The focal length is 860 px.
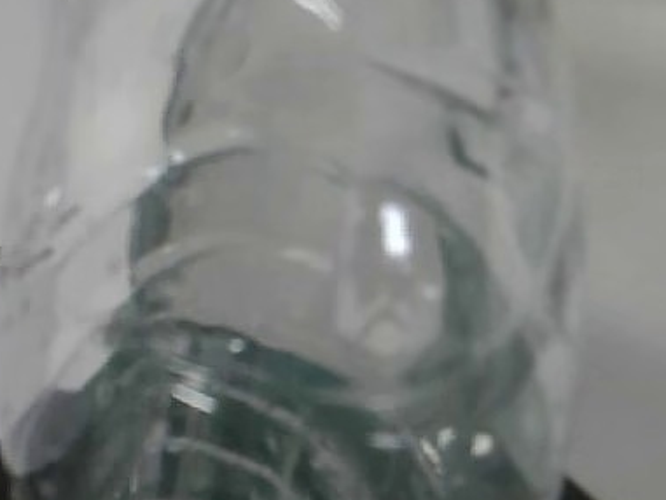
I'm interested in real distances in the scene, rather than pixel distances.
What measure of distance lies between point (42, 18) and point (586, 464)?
28.4 cm

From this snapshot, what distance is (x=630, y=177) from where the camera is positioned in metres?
0.230

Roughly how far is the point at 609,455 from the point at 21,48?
0.929 feet

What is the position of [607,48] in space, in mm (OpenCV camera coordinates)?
(71, -53, 231)

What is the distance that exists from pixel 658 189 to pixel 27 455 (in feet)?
0.582

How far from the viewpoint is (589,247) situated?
239 mm

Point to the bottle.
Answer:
(287, 291)

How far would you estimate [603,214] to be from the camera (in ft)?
0.772

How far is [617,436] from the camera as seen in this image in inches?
9.38

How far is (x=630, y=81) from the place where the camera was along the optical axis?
22.8 centimetres

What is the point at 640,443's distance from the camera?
0.234 m

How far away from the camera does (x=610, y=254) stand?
23.5cm

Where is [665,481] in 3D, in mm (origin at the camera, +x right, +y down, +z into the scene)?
(83, 58, 231)

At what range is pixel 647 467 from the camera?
23.4cm
